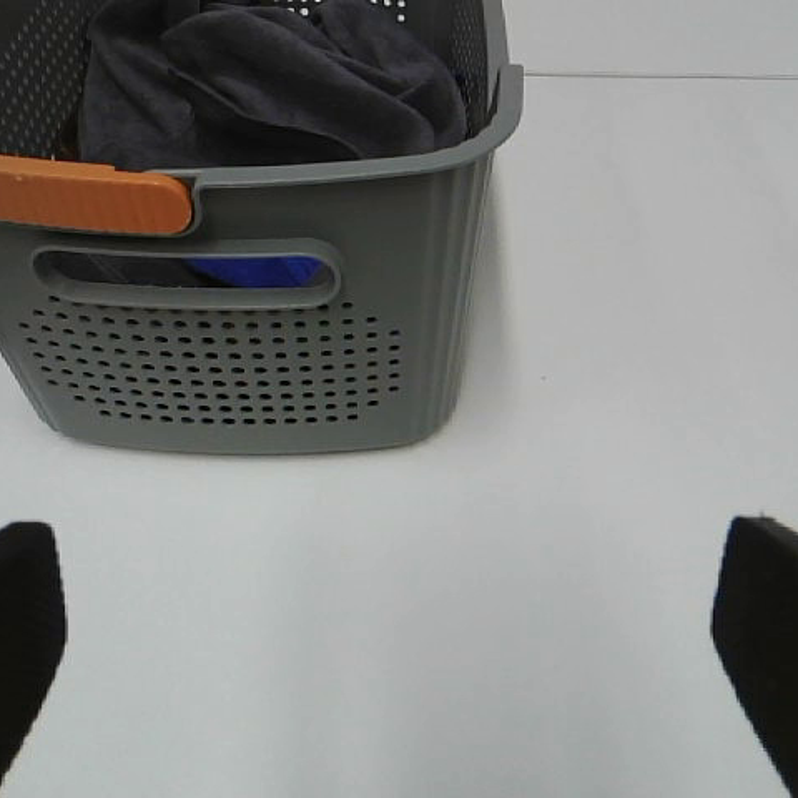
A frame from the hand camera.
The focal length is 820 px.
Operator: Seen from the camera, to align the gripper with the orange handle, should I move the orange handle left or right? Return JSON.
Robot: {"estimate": "right"}
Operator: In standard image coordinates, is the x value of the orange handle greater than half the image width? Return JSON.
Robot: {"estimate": "no"}
